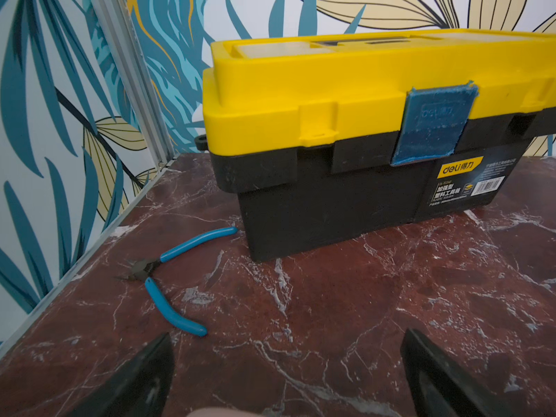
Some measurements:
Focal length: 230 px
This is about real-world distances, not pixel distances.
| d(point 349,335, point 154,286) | 7.3 in. |
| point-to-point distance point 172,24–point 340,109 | 14.7 in. |
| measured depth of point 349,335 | 7.7 in. |
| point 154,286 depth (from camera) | 9.2 in. |
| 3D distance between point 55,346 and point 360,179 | 11.6 in. |
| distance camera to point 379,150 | 7.4 in. |
